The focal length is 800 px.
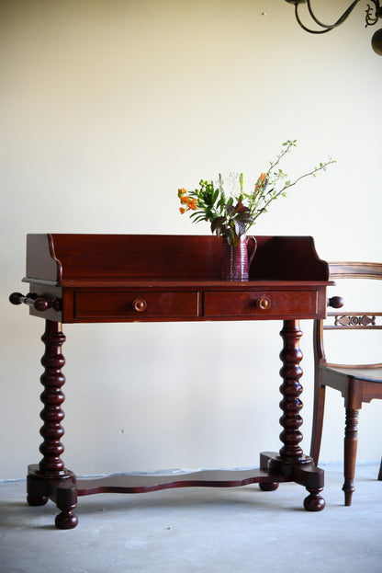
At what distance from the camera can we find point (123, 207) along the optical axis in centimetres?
372

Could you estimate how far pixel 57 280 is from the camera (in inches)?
112

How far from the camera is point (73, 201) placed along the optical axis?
366 cm

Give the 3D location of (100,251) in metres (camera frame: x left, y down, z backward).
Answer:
(0.37, -0.14, -3.32)

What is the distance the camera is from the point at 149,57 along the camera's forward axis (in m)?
3.72

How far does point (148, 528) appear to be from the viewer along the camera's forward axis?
300cm

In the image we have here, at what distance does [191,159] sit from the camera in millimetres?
3801

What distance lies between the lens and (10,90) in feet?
11.7

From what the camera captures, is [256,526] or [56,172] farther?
[56,172]

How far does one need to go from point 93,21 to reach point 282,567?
247 cm

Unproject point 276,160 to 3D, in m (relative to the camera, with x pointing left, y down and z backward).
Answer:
(-0.42, -0.61, -3.90)

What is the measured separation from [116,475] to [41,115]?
1635mm

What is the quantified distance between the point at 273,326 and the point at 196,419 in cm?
59

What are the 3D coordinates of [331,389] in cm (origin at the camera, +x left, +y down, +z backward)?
(-71, 52, -404)

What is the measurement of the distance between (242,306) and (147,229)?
34.5 inches

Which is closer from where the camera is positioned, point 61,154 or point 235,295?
point 235,295

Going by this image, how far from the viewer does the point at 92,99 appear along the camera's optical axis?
12.0 feet

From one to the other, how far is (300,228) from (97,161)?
105 cm

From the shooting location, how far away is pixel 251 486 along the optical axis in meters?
3.60

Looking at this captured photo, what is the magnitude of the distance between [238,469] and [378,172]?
164cm

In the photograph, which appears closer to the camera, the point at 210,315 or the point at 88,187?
the point at 210,315
